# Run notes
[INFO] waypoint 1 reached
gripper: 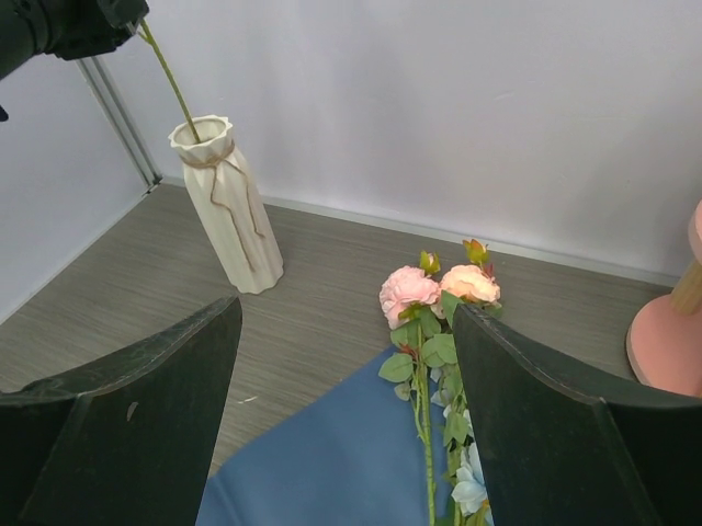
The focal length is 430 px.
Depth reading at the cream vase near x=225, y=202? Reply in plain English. Measured from the camera, the cream vase near x=225, y=202 is 49.6 cm away.
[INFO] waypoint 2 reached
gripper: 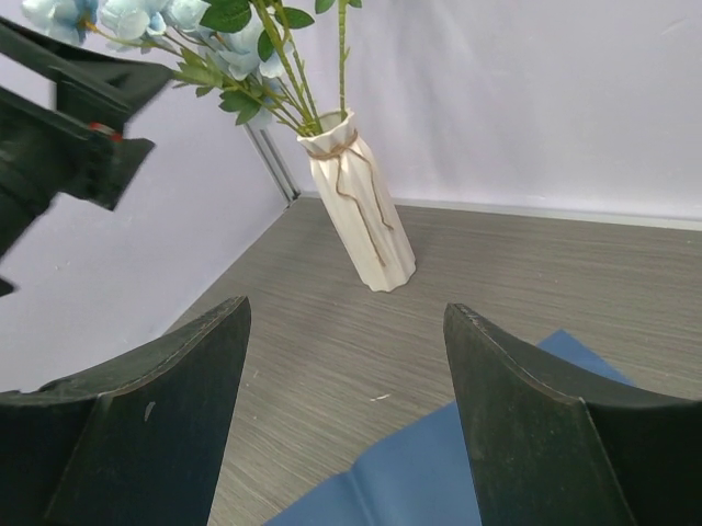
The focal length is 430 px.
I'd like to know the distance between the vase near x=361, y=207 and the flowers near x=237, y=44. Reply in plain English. The vector from the vase near x=361, y=207 to the flowers near x=237, y=44 has a length of 21.6 cm.
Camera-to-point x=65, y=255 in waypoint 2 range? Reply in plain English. Point x=65, y=255 in waypoint 2 sits 65.0 cm from the camera.
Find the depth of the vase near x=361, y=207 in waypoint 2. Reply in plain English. The distance between the lens and the vase near x=361, y=207 in waypoint 2 is 50.3 cm.
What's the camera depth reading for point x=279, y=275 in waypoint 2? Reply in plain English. The picture puts point x=279, y=275 in waypoint 2 at a depth of 71.8 cm.
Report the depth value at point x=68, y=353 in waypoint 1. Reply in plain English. The picture puts point x=68, y=353 in waypoint 1 at a depth of 57.8 cm.
